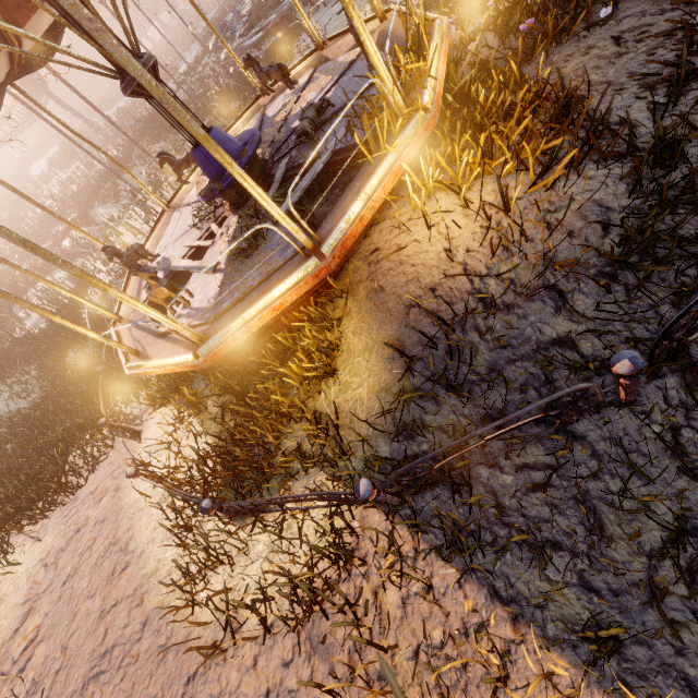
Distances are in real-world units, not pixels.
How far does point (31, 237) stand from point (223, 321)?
104ft

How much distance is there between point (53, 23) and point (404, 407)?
10221 mm

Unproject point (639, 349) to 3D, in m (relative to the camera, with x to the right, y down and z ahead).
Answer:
(2.20, 0.00, 2.64)

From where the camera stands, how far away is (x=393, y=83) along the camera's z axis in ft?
12.2

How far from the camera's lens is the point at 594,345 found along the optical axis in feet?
8.18

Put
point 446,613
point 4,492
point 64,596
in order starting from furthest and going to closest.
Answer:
point 4,492, point 64,596, point 446,613

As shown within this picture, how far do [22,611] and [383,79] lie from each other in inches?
331

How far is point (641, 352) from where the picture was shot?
8.64 ft

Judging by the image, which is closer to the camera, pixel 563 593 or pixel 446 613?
pixel 563 593

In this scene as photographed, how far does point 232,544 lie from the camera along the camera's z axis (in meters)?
3.68

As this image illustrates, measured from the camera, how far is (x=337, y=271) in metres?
4.25

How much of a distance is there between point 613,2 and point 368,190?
12.7ft

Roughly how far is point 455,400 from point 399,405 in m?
0.58

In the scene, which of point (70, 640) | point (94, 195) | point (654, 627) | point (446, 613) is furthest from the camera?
point (94, 195)

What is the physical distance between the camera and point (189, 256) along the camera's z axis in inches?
271

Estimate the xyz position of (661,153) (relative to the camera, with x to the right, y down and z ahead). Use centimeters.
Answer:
(254, -159, 284)

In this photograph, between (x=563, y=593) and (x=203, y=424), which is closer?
(x=563, y=593)

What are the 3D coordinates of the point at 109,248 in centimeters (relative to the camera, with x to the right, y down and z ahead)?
(-459, -194, 670)

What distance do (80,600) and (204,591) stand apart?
1968 millimetres

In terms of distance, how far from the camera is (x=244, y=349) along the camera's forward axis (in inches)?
199

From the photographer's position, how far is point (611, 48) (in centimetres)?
417

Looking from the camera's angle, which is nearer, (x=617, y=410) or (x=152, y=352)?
(x=617, y=410)

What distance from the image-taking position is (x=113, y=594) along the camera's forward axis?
414 cm
